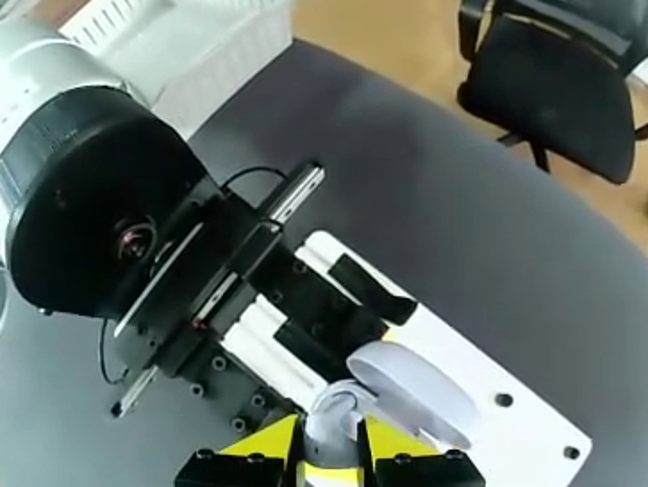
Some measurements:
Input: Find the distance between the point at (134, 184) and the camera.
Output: The camera is 9.8 centimetres from the point at (134, 184).
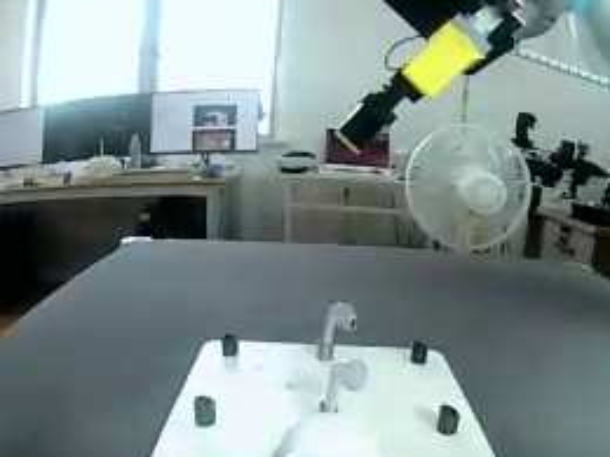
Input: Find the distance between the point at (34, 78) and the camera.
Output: The camera is 284.8 centimetres from the point at (34, 78).
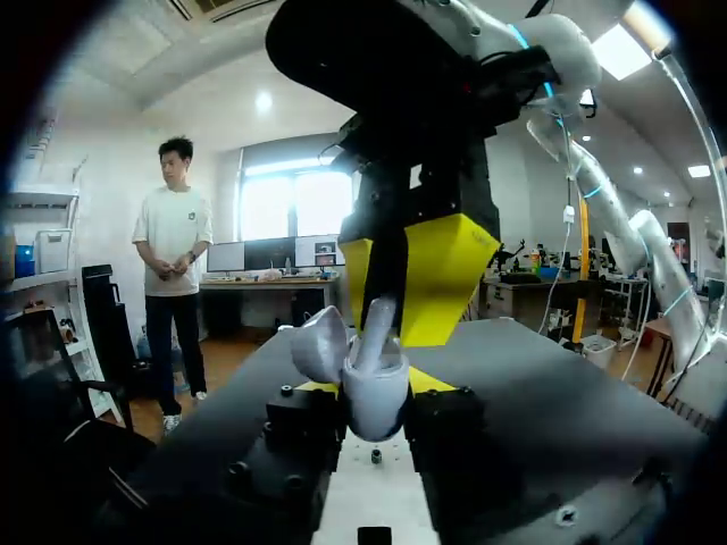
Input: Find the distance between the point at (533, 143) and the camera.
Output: The camera is 246.0 centimetres from the point at (533, 143).
